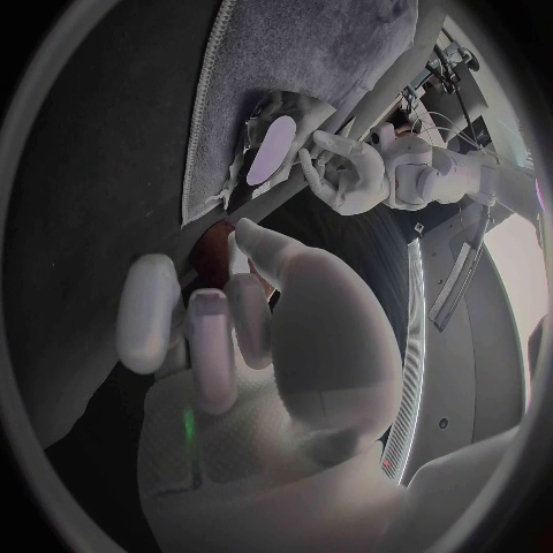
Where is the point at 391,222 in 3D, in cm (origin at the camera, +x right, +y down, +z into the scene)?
(178.6, -64.6, 187.7)

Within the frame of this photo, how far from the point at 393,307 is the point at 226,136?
1.82m

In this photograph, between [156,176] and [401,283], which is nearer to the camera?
[156,176]

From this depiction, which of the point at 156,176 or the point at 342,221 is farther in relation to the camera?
the point at 342,221

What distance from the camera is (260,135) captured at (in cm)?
12.1

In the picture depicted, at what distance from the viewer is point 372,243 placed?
1420 mm

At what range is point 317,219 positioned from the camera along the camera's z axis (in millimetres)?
1117

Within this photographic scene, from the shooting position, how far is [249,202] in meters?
0.23

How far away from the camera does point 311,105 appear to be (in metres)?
0.13

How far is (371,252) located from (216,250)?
5.231ft

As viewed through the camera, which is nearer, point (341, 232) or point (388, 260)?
point (341, 232)

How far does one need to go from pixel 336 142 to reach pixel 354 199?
0.275 feet

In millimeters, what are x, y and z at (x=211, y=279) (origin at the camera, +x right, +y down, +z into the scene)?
(-78, 3, 187)

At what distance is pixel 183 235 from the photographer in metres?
0.15

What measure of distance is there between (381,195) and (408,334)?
1887 mm

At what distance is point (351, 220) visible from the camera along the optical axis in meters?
1.34

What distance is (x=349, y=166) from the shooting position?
9.50 inches
